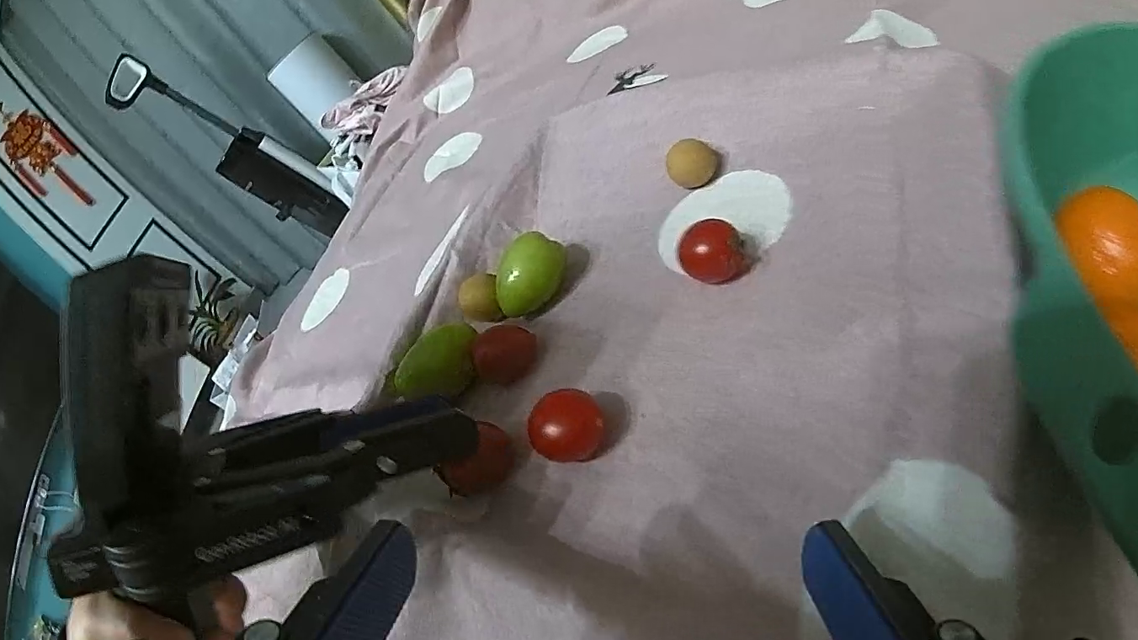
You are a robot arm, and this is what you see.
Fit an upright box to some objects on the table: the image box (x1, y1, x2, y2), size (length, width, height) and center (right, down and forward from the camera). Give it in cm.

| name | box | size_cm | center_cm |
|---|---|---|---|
| red cherry tomato | [528, 389, 605, 462] | [2.7, 2.4, 2.0] | [0.1, 4.2, 19.3] |
| red cherry tomato | [678, 218, 747, 284] | [2.7, 2.0, 1.9] | [6.0, -2.8, 20.8] |

